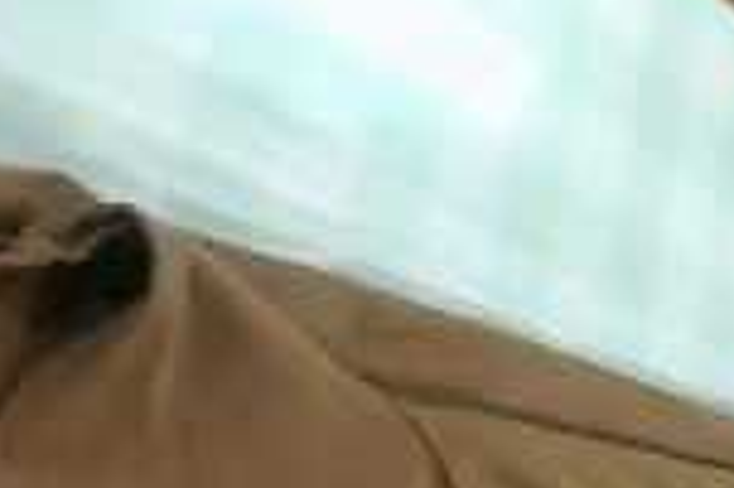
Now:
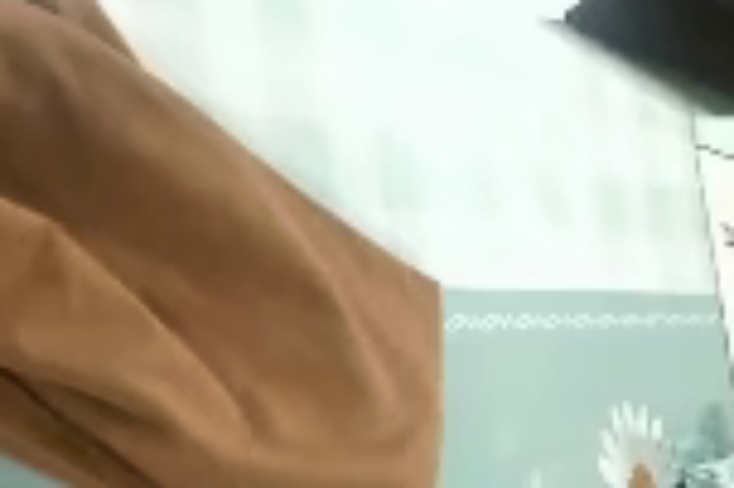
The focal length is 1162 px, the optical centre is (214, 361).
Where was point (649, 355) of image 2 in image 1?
out of view
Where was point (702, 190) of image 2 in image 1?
out of view
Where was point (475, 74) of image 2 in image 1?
out of view
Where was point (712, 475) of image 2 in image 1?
out of view
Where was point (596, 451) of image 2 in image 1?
out of view
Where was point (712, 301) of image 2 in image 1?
out of view
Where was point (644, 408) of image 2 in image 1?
out of view
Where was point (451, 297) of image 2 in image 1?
out of view
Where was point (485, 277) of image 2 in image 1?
out of view
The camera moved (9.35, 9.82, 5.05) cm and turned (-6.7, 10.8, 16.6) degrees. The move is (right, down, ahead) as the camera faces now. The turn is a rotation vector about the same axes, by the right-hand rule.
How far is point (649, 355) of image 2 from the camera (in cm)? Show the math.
Same point in image 1: out of view, so can't triangulate
Depth ≈ 77.7 cm
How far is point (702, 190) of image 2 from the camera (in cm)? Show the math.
Same point in image 1: out of view, so can't triangulate
Depth ≈ 89.4 cm
